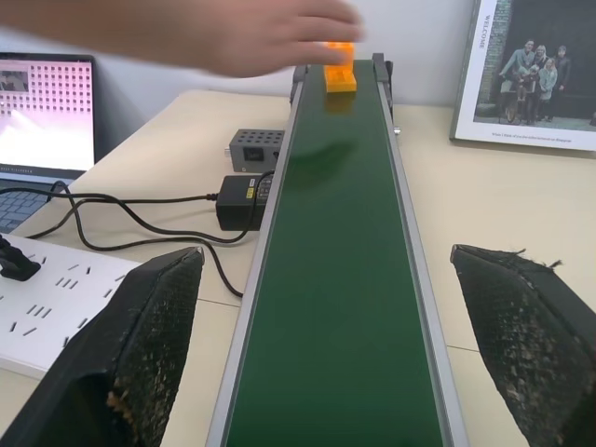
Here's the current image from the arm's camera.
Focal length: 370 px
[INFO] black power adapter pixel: (245, 199)
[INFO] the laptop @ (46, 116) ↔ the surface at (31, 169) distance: 0.122 meters
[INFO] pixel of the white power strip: (55, 304)
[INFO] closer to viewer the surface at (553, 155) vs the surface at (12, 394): The surface at (12, 394)
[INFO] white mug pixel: White mug not visible
